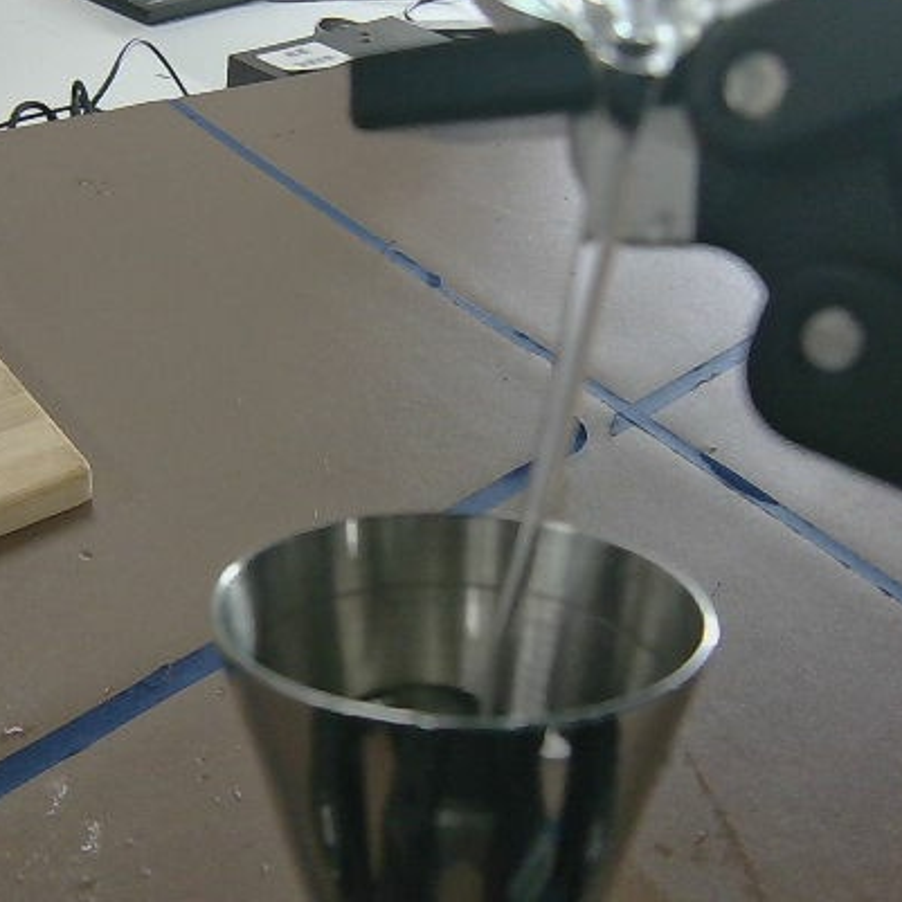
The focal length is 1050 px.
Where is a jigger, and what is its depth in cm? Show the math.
Position in the image: (417, 795)
Endpoints: (241, 708), (682, 708)
Size in the image = 682 - 241 = 441 px
Actual size ≈ 7.7 cm
Distance = focal length * actual size / size in the image = 1050 * 7.7 / 441 = 18.3 cm
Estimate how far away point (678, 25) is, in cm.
13.3
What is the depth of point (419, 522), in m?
0.23
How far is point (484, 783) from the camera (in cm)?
16.9
